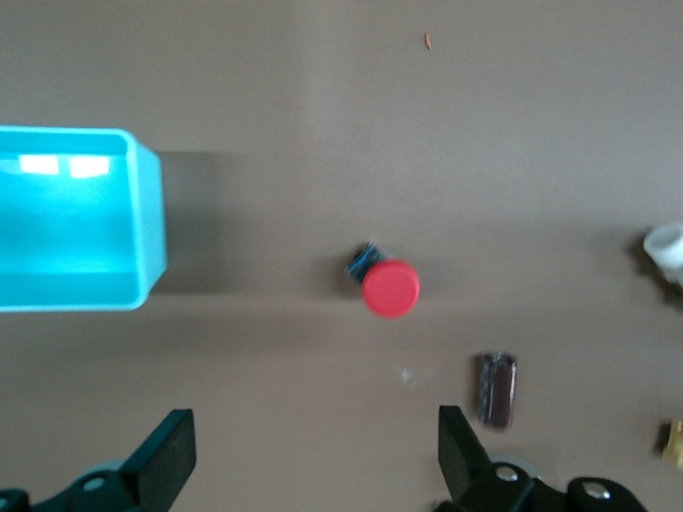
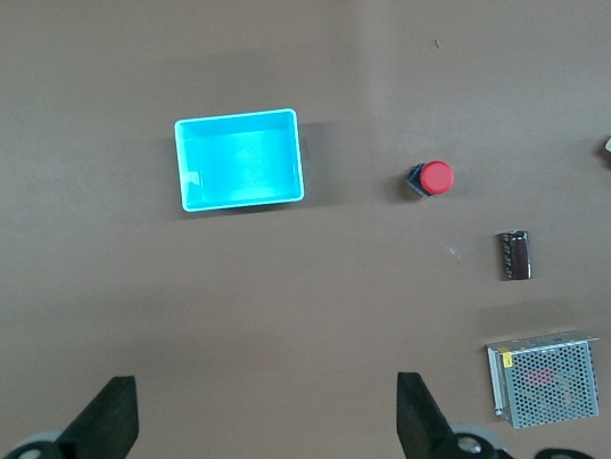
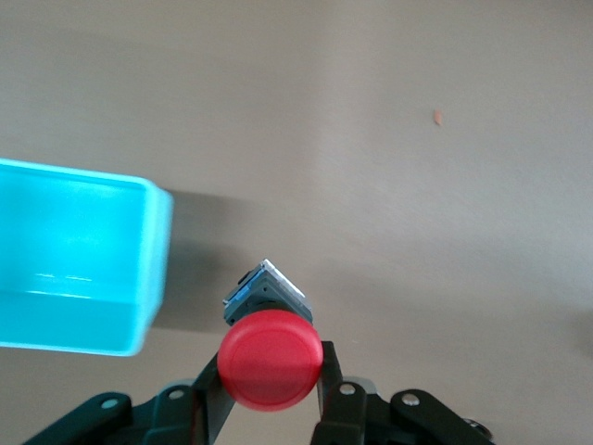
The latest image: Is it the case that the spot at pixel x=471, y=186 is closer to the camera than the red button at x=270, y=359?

Nope.

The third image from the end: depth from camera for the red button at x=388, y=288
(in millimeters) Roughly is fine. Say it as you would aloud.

Two hundred sixty-eight millimetres.

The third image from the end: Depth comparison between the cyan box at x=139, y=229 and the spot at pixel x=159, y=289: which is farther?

The spot at pixel x=159, y=289.

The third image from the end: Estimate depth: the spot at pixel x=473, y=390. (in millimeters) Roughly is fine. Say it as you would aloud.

Three hundred seventy-three millimetres.

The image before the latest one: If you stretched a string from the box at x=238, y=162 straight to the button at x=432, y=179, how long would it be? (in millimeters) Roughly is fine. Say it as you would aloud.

Two hundred forty-nine millimetres.

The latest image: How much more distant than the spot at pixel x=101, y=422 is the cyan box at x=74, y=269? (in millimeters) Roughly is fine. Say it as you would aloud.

One hundred seventy-three millimetres.

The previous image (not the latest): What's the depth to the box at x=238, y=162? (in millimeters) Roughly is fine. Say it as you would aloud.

Five hundred eighty-two millimetres.

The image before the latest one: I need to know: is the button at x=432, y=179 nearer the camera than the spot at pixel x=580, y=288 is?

Yep.

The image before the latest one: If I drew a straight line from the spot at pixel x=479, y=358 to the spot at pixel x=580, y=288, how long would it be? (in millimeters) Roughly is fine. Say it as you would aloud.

One hundred sixty-three millimetres.

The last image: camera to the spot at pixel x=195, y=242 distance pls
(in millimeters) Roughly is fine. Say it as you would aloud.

Two hundred eighty millimetres.

